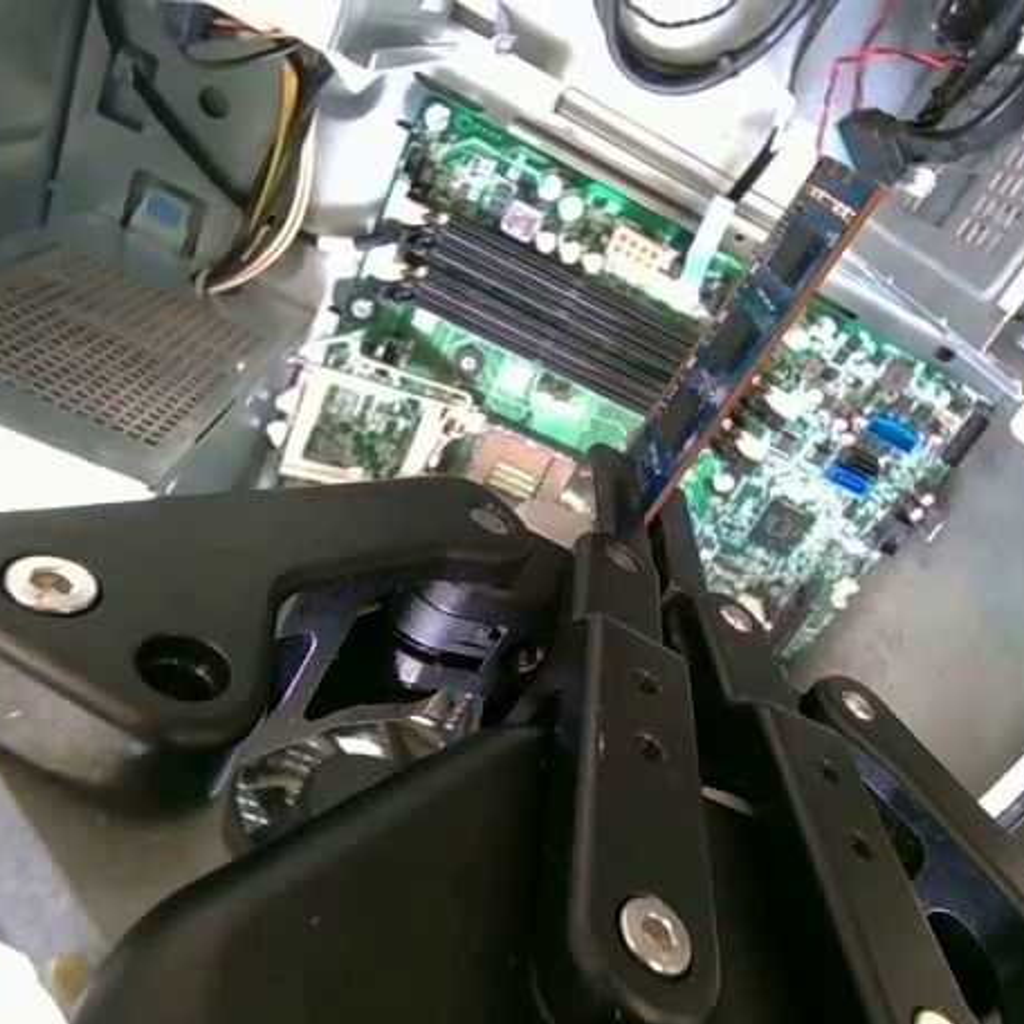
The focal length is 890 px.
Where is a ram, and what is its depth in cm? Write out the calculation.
Position in the image: (760, 315)
Edge pixels: (643, 487), (857, 170)
Size in the image = √((857 − 643)² + (487 − 170)²) = 382 px
True size ≈ 5.8 cm
Depth = focal length × true size / size in the image = 890 × 5.8 / 382 = 13.5 cm
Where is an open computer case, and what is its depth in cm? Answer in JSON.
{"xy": [928, 609], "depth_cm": 34.7}
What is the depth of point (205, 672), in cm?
7.2
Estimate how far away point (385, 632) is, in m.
0.11
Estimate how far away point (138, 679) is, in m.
0.07
